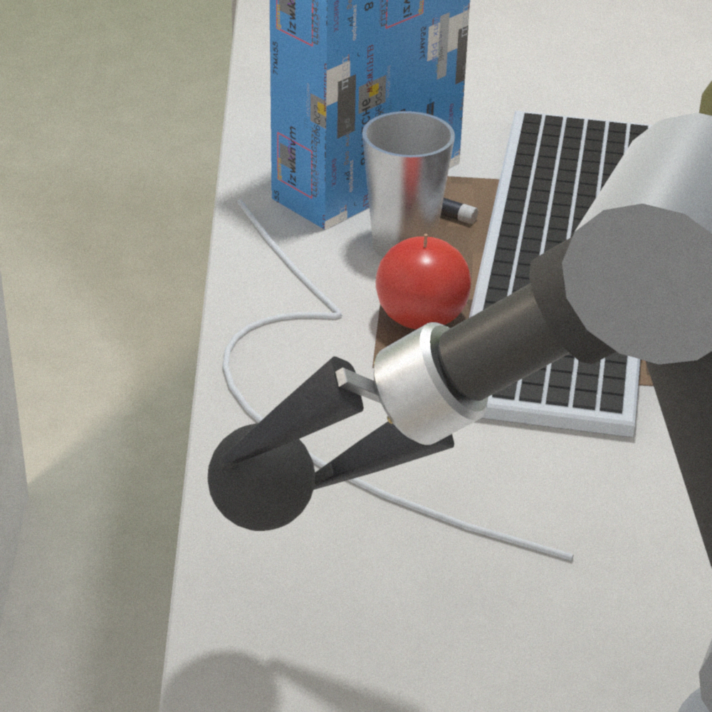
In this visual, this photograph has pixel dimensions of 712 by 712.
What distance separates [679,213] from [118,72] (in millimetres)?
2631

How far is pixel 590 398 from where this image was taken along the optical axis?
1218mm

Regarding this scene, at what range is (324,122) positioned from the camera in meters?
1.359

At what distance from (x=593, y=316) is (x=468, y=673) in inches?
12.78

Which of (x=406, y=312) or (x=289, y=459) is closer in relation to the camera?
(x=289, y=459)

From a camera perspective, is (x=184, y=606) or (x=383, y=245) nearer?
(x=184, y=606)

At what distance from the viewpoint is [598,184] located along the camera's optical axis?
4.783 ft

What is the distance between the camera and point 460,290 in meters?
1.276

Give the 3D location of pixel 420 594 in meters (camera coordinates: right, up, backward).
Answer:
(0.040, -0.150, -1.082)

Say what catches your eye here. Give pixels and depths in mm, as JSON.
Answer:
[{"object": "cup", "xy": [406, 178], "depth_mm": 1323}]

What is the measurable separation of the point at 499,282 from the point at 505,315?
0.442 meters

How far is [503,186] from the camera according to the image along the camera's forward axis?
145.2cm

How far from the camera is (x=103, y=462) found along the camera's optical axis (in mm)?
2351

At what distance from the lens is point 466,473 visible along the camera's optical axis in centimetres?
117.7

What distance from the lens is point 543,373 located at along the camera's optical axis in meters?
1.240

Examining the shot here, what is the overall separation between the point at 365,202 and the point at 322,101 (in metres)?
0.120

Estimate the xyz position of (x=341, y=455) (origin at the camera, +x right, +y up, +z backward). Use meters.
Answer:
(-0.009, -0.058, -1.008)

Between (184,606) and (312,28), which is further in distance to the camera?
(312,28)
